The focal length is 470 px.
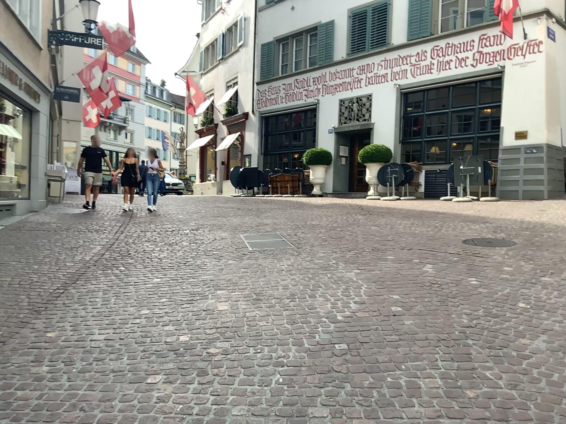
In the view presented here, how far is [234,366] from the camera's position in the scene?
122 inches

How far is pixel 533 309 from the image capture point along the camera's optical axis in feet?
13.3

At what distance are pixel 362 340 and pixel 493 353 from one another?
34.7 inches

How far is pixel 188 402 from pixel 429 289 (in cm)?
288

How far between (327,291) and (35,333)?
260 centimetres

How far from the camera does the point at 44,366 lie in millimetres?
3148

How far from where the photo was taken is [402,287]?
15.7 feet

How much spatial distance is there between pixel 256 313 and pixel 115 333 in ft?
3.80

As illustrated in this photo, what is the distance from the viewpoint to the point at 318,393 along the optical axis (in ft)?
9.00

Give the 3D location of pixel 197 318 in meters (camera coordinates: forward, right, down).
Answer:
(4.00, -0.69, 0.90)

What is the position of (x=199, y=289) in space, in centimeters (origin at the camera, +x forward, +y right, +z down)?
(484, -82, 79)

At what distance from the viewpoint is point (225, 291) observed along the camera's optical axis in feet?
15.6

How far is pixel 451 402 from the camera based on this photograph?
8.63ft

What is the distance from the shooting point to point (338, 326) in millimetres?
3748

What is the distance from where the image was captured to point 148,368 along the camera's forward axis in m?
3.08

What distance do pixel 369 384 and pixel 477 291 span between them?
2251 mm

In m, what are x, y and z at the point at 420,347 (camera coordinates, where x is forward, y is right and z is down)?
(3.34, 1.00, 0.95)
